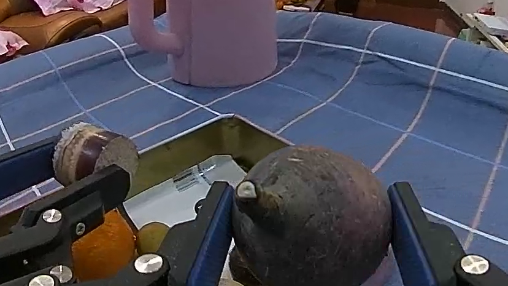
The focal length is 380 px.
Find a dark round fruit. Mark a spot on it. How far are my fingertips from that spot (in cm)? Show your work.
Where the fingertips would meet: at (310, 196), depth ≈ 12.9 cm
Dark round fruit: at (311, 217), depth ≈ 9.1 cm
Forward = object depth - fingertip depth = 9.1 - 12.9 = -3.8 cm
Right of the fingertips ≈ 0.0 cm
Down from the fingertips ≈ -0.5 cm
Distance = √(forward² + right² + down²) = √((-3.8)² + 0.0² + (-0.5)²) = 3.8 cm
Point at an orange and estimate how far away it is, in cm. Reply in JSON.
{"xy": [104, 250], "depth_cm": 16.3}
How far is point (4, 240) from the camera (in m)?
0.08
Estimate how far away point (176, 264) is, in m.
0.08
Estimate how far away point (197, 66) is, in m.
0.41
